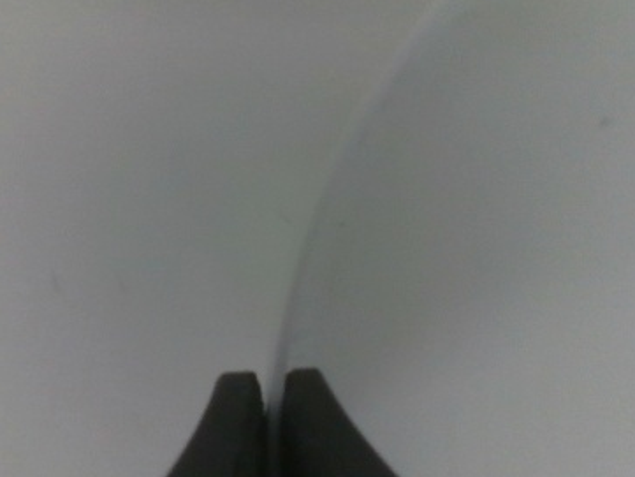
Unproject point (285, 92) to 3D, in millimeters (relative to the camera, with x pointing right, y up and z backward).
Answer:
(-8, 35, -191)

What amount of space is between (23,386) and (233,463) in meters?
0.109

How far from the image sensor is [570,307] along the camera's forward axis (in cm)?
17.7

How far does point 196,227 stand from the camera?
187mm

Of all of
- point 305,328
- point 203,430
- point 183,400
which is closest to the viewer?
point 203,430

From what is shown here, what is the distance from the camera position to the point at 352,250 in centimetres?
16.5

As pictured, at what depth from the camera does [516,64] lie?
0.563 feet

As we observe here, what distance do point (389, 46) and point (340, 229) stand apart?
0.183 ft

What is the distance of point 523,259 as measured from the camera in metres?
0.174

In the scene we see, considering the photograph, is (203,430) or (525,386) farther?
(525,386)

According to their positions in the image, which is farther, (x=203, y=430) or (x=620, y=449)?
(x=620, y=449)

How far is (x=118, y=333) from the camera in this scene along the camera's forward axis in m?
0.185

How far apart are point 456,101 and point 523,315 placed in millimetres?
48

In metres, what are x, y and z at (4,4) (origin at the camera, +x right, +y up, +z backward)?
(-0.072, 0.054, -0.180)

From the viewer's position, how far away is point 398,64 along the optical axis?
0.624 feet

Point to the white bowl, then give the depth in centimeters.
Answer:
(570, 233), 17.6 centimeters

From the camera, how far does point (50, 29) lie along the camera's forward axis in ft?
0.598

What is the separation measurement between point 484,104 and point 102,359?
0.339ft
